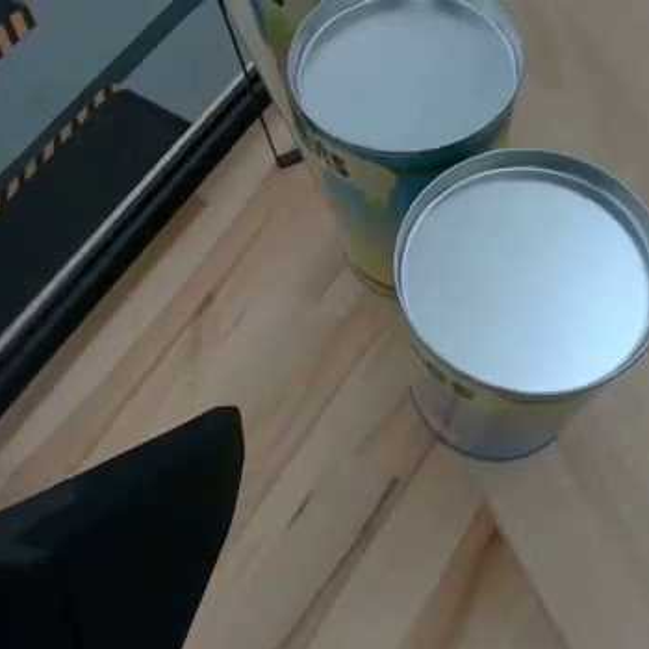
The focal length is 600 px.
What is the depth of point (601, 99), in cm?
28.8
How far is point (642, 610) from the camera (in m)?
0.209
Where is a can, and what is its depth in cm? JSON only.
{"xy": [534, 275], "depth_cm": 14.8}
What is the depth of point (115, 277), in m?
0.418
